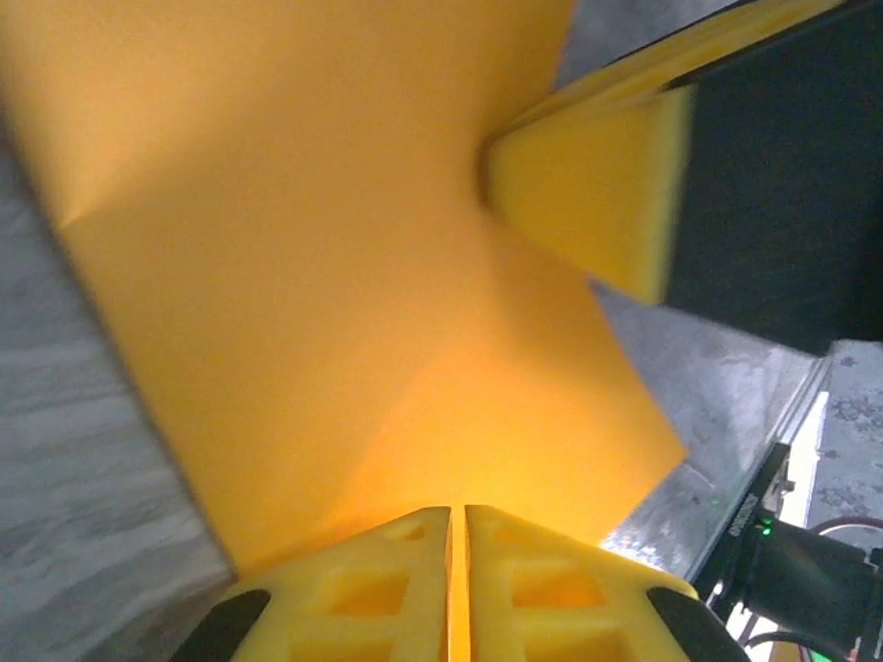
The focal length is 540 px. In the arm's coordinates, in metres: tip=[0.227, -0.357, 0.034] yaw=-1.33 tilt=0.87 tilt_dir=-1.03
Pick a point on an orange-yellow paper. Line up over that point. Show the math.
Orange-yellow paper: pixel (353, 355)
Going straight down, the gripper lands at: (382, 497)
Offset right in the picture ≈ -0.006 m
Offset up in the picture ≈ 0.029 m
Picture right, in the arm's axes = (cos(yaw), sin(yaw)) = (cos(-1.33), sin(-1.33)) = (0.238, -0.971)
Picture up, in the arm's axes = (-sin(yaw), cos(yaw)) = (0.971, 0.238)
Move = offset right × picture right + offset up × picture up = -0.006 × (0.238, -0.971) + 0.029 × (0.971, 0.238) = (0.027, 0.013) m
Target = tip + move = (0.227, -0.357) + (0.027, 0.013) = (0.254, -0.344) m
Length of the move = √(0.027² + 0.013²) = 0.030 m
Lined up already (within 0.02 m)? 0.030 ≥ 0.02, so no
